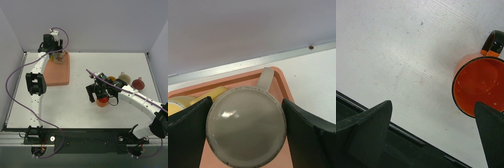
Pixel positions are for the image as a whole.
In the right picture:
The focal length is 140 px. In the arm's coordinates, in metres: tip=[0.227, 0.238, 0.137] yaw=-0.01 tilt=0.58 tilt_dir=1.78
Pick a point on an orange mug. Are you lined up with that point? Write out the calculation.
Orange mug: pixel (485, 86)
Going straight down, the gripper lands at: (443, 75)
Gap right in the image: about 0.081 m
Gap up in the image: about -0.018 m
Image right, in the arm's axes = (cos(yaw), sin(yaw)) = (cos(-0.01), sin(-0.01)) = (1.000, -0.010)
Image up, in the arm's axes = (-sin(yaw), cos(yaw)) = (0.010, 1.000)
Move = gap right * image right + gap up * image up = 0.081 * (1.000, -0.010) + (-0.018) * (0.010, 1.000) = (0.081, -0.019) m
New position = tip + move = (0.227, 0.238) + (0.081, -0.019) = (0.308, 0.219) m
Distance to move = sqrt(0.081^2 + (-0.019)^2) = 0.083 m
Lined up (within 0.02 m)? 0.083 >= 0.02, so no
